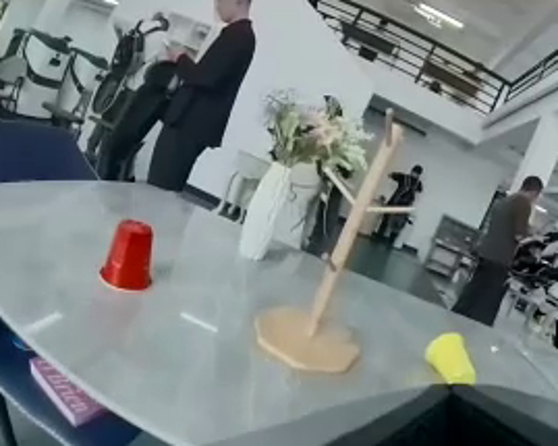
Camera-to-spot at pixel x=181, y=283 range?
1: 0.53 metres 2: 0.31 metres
1: 0.53 metres
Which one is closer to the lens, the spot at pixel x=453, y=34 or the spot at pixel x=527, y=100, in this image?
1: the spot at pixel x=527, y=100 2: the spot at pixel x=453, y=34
1: the spot at pixel x=527, y=100
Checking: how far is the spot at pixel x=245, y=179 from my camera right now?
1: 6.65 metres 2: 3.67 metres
2: 3.67 metres
